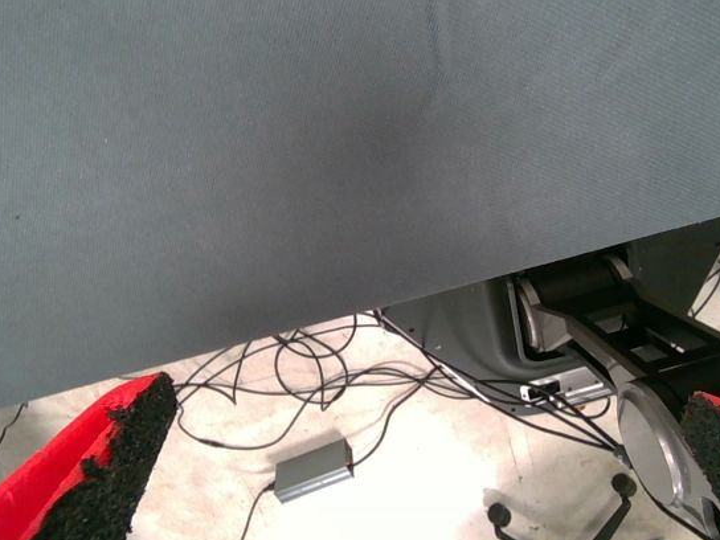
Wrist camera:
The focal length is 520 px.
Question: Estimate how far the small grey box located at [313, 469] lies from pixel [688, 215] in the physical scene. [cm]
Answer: 123.2 cm

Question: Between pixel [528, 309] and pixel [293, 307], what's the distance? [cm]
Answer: 68.0 cm

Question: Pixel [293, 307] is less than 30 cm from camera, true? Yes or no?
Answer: yes

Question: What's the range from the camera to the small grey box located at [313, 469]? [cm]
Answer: 126.1 cm

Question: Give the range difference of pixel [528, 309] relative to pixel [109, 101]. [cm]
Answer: 64.8 cm

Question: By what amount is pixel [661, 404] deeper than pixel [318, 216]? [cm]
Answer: 26.3 cm

